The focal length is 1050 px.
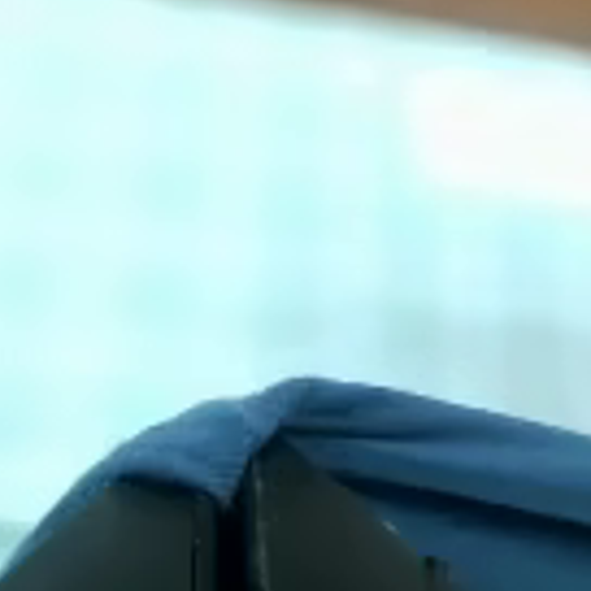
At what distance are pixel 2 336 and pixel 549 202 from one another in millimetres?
344

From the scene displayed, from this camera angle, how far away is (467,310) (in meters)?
0.615

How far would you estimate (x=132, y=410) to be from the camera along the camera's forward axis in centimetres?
53.7

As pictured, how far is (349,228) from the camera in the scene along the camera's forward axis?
616 millimetres

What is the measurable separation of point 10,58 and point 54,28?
0.034 m

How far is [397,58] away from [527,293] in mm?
173

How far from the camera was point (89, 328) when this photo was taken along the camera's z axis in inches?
21.62

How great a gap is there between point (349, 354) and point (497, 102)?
209 millimetres

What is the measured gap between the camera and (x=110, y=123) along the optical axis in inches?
23.54

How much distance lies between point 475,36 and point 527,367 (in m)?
0.229

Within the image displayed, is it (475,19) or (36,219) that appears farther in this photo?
(475,19)

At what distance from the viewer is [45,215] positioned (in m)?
0.566

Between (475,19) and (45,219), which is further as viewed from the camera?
(475,19)

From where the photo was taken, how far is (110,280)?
1.846 ft

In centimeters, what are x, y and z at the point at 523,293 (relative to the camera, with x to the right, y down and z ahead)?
(13.6, -0.1, 63.0)

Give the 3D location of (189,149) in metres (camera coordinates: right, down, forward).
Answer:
(-0.062, -0.085, 0.607)

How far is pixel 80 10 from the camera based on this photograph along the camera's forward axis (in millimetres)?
620

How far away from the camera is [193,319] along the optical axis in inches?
22.32

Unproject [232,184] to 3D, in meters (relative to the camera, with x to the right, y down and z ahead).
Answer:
(-0.037, -0.064, 0.606)

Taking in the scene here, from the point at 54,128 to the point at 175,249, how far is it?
9.9cm

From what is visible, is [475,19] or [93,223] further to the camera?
[475,19]
